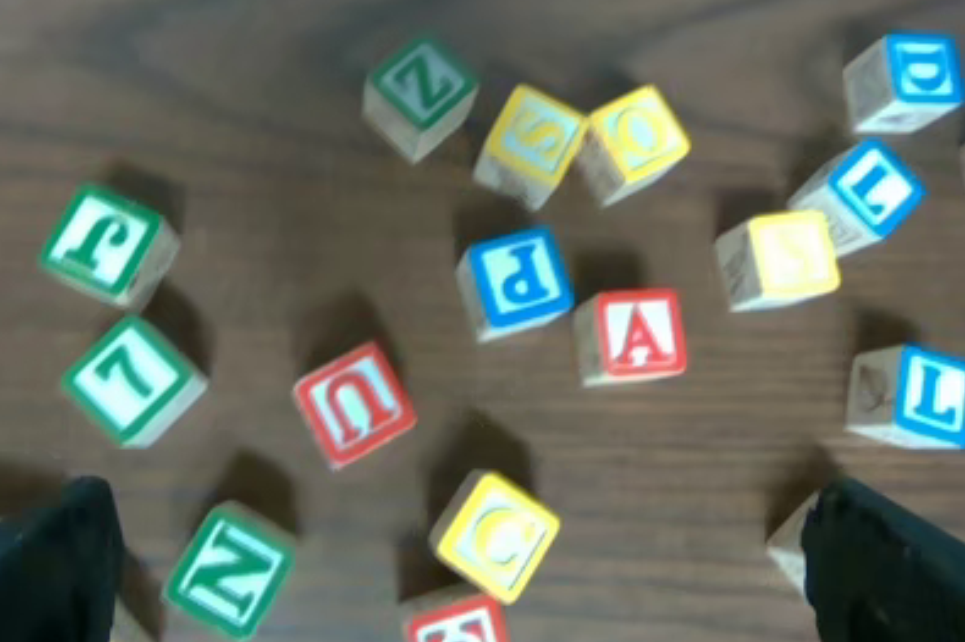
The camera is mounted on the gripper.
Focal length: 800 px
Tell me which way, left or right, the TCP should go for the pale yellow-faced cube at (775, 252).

Right

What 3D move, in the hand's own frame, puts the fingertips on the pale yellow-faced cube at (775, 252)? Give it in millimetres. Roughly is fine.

Right by 115 mm, then down by 57 mm, then forward by 186 mm

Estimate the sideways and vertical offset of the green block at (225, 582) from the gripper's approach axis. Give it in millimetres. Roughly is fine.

Left by 68 mm, then down by 122 mm

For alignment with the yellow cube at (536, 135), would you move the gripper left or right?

Right

